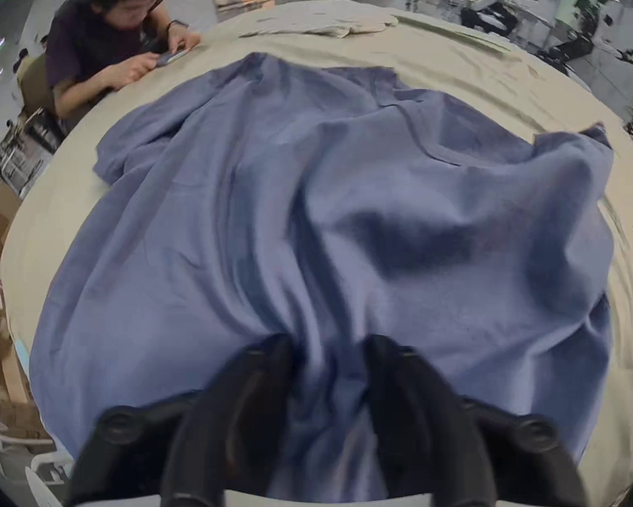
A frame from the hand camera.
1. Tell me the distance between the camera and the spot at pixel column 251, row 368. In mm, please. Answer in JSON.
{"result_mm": 95}
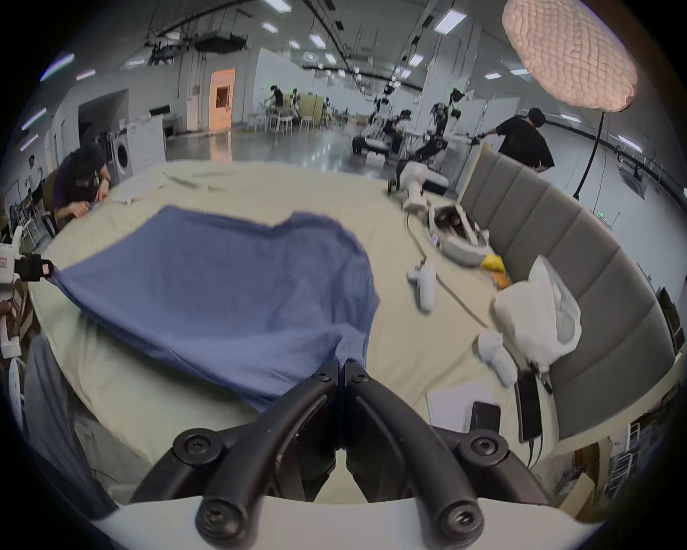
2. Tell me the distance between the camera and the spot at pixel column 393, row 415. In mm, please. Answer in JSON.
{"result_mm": 60}
